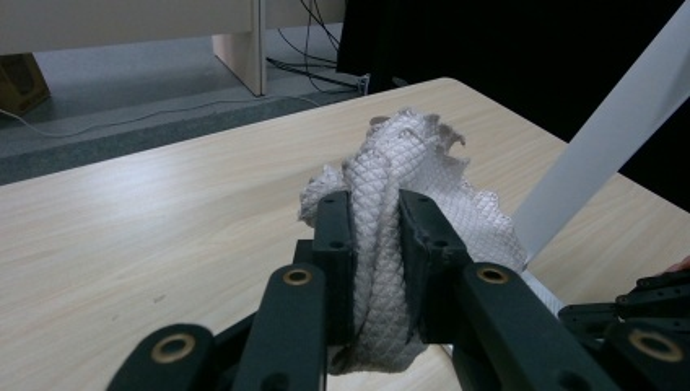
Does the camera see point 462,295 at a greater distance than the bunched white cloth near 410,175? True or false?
False.

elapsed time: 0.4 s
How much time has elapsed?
0.4 seconds

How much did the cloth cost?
I can't tell the cloth's price from a photo.

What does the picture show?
A black gripper is holding a bunched white textured cloth over a light wooden table.

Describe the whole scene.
A black two-fingered gripper pinches a crumpled white cloth with a diamond-like texture above a light wood-grain table. A pale strip slants across the right side, and part of another dark mechanism shows at the right edge. Behind the table are a grey floor, some cables and part of another piece of furniture.

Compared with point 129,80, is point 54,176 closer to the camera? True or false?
True.

